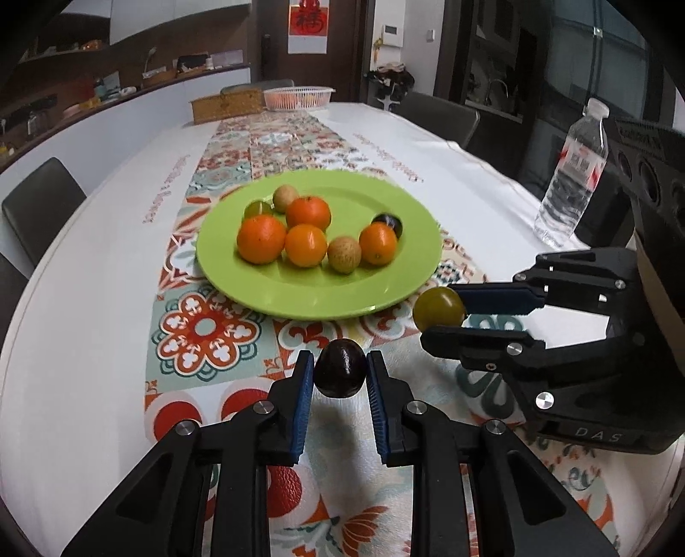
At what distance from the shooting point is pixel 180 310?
17.6 cm

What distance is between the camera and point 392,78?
1.49 metres

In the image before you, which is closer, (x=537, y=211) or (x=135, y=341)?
(x=135, y=341)

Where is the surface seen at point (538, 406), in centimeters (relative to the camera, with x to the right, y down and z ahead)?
(6.8, 3.9, 6.4)

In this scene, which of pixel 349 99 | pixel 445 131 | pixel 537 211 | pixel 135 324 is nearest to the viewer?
pixel 135 324

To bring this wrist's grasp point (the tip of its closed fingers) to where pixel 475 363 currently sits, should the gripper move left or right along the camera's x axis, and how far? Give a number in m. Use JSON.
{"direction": "right", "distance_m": 0.059}

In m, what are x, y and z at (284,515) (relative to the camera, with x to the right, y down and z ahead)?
(-0.027, 0.112, 0.094)

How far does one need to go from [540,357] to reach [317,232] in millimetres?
166

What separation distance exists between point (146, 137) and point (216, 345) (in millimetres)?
1989

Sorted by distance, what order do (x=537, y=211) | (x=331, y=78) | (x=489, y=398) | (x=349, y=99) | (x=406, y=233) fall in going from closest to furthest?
(x=489, y=398), (x=406, y=233), (x=537, y=211), (x=331, y=78), (x=349, y=99)

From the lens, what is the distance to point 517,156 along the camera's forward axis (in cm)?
106.7

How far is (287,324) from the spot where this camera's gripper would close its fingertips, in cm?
5.8

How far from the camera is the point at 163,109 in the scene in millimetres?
1149

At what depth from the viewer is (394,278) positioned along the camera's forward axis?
18.6 centimetres

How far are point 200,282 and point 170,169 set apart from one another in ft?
1.16

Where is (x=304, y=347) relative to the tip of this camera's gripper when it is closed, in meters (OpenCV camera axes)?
(-0.022, 0.001, 0.034)

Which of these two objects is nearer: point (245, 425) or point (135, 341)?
point (245, 425)

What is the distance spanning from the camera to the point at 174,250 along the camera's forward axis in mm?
224

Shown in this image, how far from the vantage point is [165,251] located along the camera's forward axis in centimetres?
22.2

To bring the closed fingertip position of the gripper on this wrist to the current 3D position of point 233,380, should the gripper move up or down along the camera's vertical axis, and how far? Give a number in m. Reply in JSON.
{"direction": "down", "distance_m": 0.019}

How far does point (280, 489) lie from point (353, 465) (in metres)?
0.04

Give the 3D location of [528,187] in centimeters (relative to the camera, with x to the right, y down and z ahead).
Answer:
(104.3, -57.3, 109.6)

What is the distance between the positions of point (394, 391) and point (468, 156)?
1.949ft

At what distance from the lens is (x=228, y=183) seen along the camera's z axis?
0.32 m

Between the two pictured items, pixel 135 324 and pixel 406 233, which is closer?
pixel 135 324

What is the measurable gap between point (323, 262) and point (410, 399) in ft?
0.47

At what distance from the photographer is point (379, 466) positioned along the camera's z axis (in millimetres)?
116
